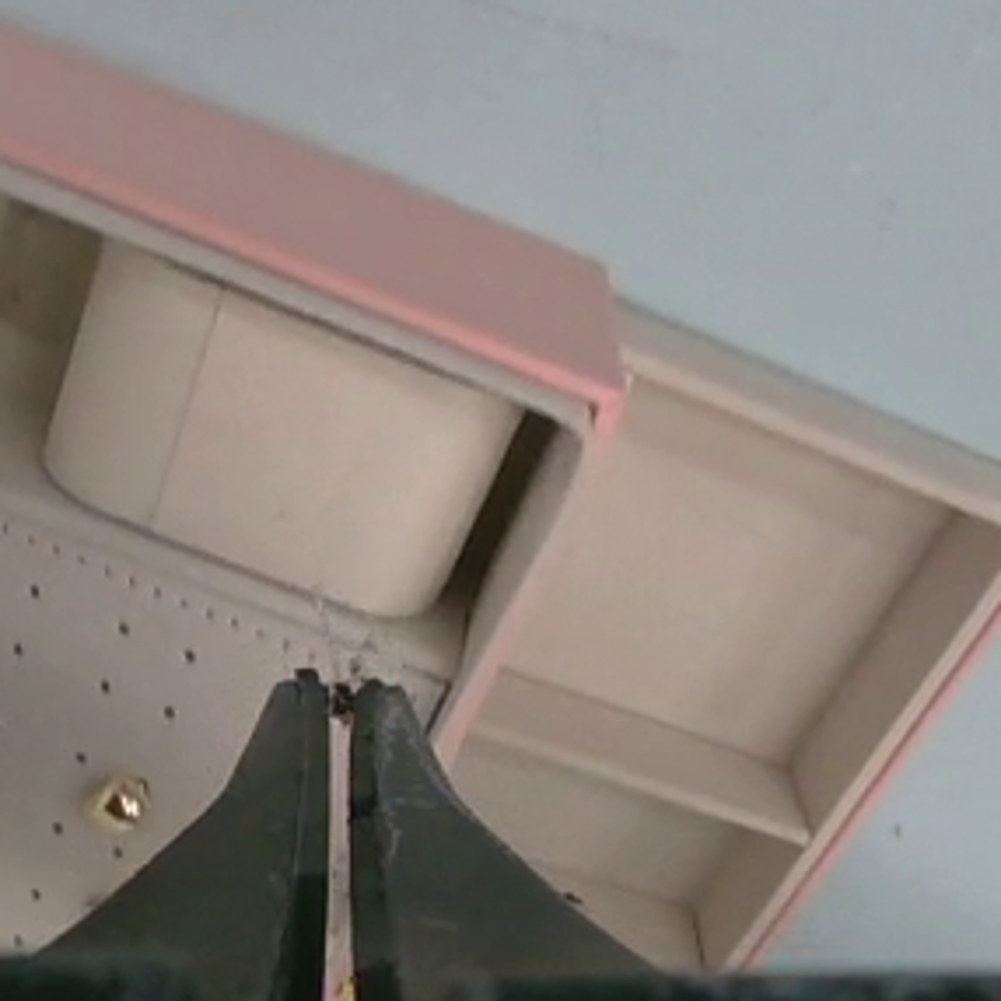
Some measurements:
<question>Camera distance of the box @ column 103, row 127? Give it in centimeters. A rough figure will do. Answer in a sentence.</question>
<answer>The box @ column 103, row 127 sits 22 centimeters from the camera.</answer>
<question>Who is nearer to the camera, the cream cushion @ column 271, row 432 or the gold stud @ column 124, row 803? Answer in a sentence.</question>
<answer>Of the cream cushion @ column 271, row 432 and the gold stud @ column 124, row 803, the lower depth value goes to the cream cushion.</answer>
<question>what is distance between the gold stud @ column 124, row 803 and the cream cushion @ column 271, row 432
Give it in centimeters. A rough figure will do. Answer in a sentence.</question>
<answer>The actual distance between the gold stud @ column 124, row 803 and the cream cushion @ column 271, row 432 is close to 8 centimeters.</answer>
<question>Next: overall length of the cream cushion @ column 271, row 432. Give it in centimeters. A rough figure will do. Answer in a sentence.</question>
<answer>At full length, the cream cushion @ column 271, row 432 measures close to 7 centimeters.</answer>
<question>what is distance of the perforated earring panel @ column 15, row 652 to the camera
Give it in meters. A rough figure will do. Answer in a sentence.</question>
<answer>From the viewpoint of this photo, the perforated earring panel @ column 15, row 652 is 0.24 meters away.</answer>
